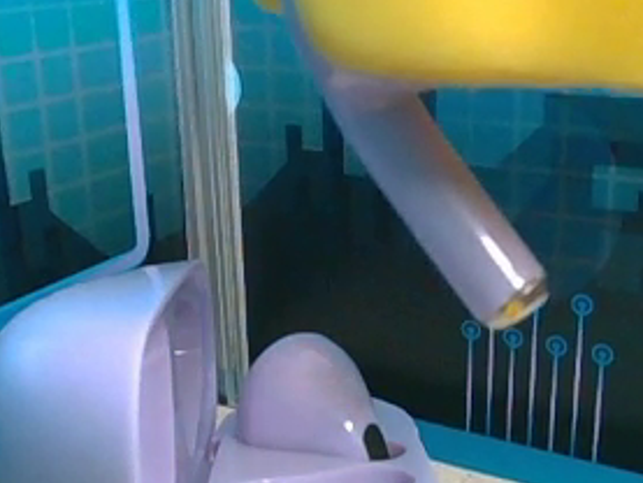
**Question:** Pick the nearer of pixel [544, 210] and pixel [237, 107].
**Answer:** Looks like pixel [544, 210].

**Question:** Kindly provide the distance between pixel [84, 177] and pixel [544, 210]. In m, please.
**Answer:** I'd say 0.367 m.

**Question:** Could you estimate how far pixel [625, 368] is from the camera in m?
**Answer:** Approximately 0.713 m.

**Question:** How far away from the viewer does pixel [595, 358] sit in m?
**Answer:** Looks like 0.722 m.

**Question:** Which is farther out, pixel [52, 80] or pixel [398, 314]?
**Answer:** Pixel [398, 314] is farther.

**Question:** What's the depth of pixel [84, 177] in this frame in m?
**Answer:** It's about 0.727 m away.

